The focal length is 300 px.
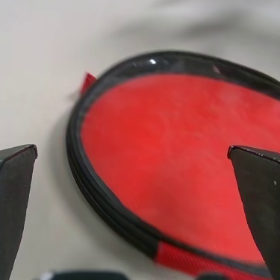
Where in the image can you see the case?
(199, 174)

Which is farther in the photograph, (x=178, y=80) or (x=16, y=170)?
(x=178, y=80)

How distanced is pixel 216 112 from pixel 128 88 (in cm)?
7.1

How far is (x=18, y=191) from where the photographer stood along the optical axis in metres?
0.082

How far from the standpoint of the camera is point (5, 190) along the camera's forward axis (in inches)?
2.80

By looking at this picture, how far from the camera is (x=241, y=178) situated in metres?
0.101

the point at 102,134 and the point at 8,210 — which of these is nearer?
the point at 8,210

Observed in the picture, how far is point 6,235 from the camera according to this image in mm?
71

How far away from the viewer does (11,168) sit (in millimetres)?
77

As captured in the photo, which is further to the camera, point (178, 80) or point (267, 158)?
point (178, 80)

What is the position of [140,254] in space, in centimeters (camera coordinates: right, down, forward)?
(0.0, 6.1, 16.1)

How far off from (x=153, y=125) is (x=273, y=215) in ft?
0.439

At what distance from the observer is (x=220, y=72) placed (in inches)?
10.29

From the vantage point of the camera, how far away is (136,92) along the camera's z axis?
0.754 feet

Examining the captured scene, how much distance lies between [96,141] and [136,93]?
0.061m

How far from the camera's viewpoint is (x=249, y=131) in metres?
0.225

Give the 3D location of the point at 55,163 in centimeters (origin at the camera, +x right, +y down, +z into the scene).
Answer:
(-5.8, 1.6, 19.8)

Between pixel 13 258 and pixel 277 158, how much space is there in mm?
75
